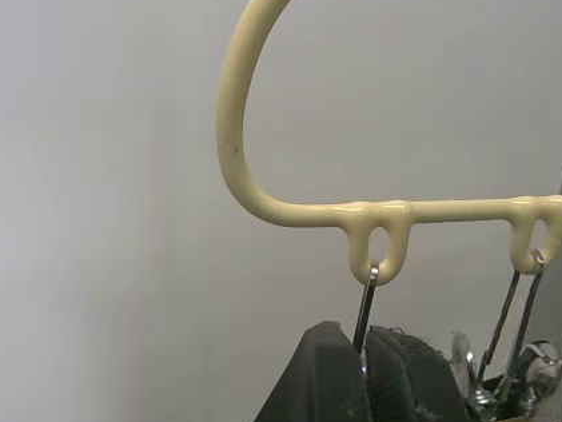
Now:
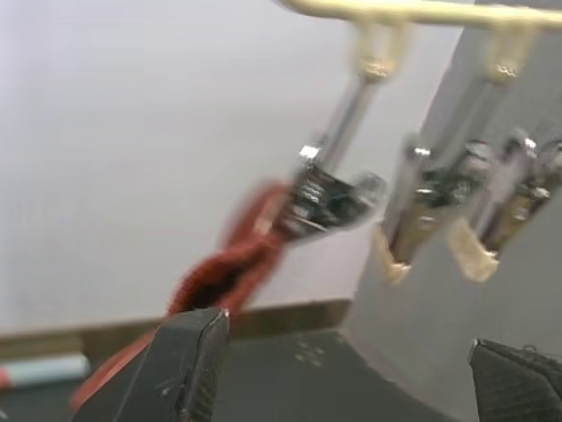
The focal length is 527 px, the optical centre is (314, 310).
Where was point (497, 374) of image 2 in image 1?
on the gripper
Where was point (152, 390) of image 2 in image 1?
on the gripper
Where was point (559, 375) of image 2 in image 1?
on the gripper
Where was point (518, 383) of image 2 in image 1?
on the gripper
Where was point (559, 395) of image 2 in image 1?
on the gripper
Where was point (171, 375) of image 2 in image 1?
on the gripper
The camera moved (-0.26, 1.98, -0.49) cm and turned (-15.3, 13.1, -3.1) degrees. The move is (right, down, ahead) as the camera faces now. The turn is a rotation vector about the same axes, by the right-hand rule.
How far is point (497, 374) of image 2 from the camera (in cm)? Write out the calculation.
In image 1: it moves with the camera, so can't triangulate
Depth by eye ≈ 9.4 cm
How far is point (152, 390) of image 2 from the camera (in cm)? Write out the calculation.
In image 1: it moves with the camera, so can't triangulate
Depth by eye ≈ 6.8 cm
